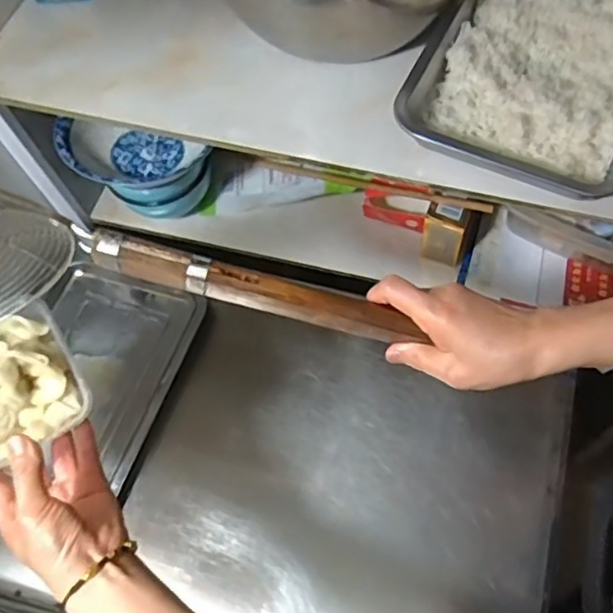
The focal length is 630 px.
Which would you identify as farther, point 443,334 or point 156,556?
point 156,556

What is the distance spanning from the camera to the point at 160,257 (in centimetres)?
42.7

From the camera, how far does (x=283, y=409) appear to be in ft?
2.42

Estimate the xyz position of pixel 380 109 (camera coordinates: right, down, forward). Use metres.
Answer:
(0.072, -0.189, 0.595)

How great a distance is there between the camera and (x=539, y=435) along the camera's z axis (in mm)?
690

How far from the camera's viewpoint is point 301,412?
732 millimetres

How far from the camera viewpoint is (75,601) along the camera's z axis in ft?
1.45

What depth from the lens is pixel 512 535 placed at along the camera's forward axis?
0.65 m

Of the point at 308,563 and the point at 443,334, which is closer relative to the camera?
the point at 443,334

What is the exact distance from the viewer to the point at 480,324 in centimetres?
41.2

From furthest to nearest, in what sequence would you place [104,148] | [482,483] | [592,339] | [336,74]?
[104,148] > [482,483] > [336,74] > [592,339]

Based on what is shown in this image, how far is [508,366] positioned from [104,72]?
47.8 centimetres

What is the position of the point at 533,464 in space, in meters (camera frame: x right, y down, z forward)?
(0.249, 0.173, 0.672)

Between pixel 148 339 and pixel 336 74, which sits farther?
pixel 148 339

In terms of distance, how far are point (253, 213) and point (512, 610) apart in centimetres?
54.7

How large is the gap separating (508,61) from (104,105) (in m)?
0.39

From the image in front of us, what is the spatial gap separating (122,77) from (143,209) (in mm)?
194

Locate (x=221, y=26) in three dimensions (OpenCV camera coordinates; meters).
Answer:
(-0.083, -0.282, 0.641)

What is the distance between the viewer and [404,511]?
2.226 feet

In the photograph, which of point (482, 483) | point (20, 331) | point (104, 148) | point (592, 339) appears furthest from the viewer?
point (104, 148)

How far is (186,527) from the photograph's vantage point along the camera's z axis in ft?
2.27

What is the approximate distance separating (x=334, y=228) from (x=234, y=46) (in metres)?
0.26

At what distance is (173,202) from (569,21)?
494 mm
